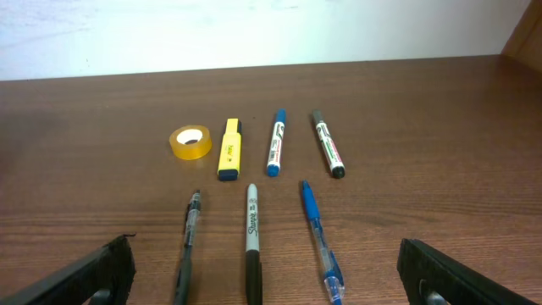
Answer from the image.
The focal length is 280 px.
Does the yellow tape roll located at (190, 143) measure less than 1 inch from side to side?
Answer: No
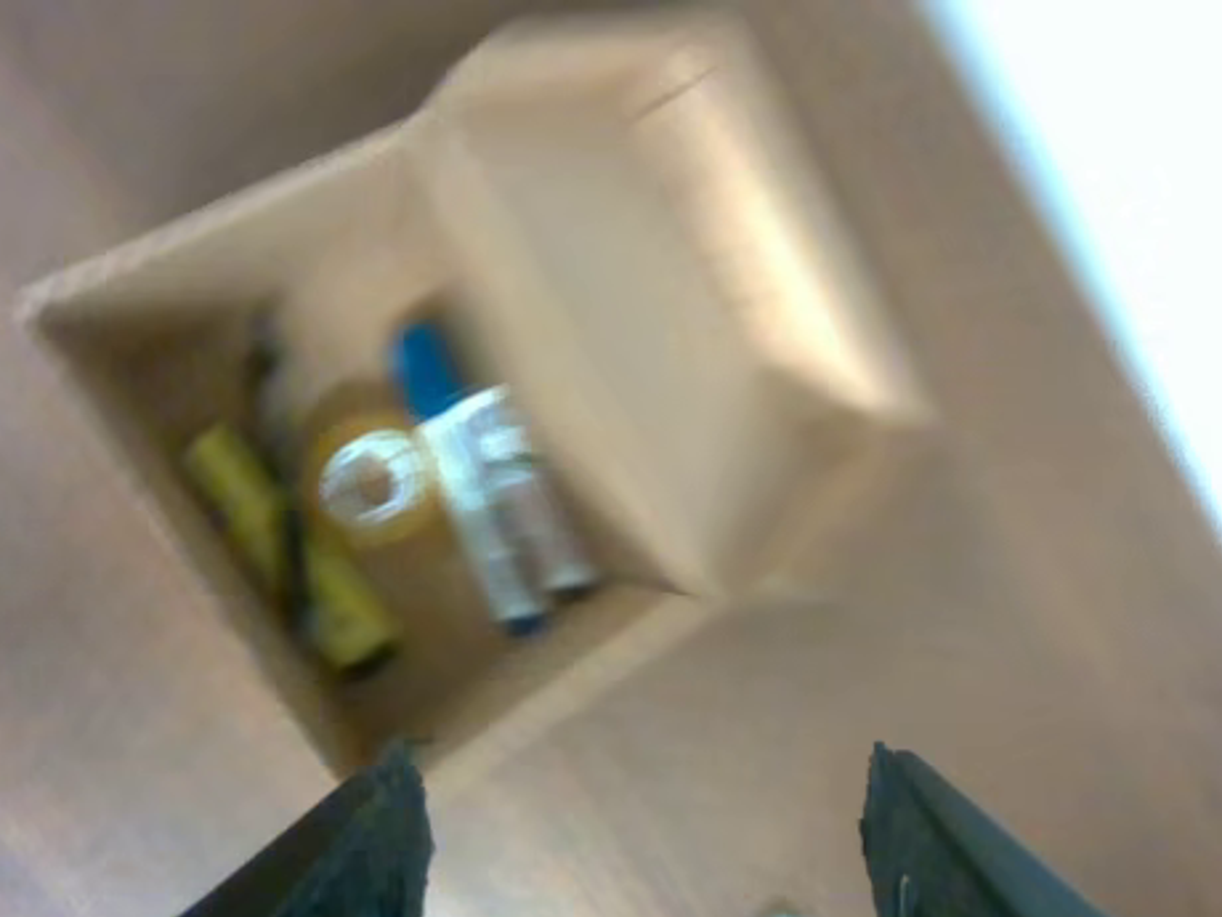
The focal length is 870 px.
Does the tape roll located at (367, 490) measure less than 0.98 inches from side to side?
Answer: No
